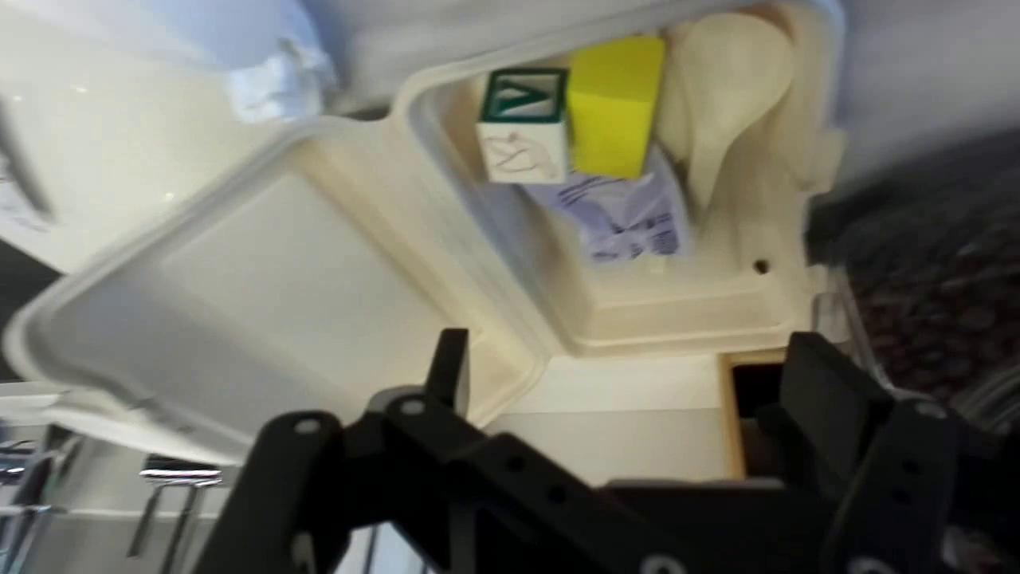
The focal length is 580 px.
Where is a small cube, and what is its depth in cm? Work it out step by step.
Pixel: (522, 120)
Edges: (476, 126), (566, 126)
Size in the image = 566 - 476 = 90 px
Physical size ≈ 3.2 cm
Depth = focal length * physical size / size in the image = 580 * 3.2 / 90 = 20.6 cm
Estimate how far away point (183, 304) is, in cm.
26.3
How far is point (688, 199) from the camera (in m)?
0.263
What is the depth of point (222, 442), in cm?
28.8
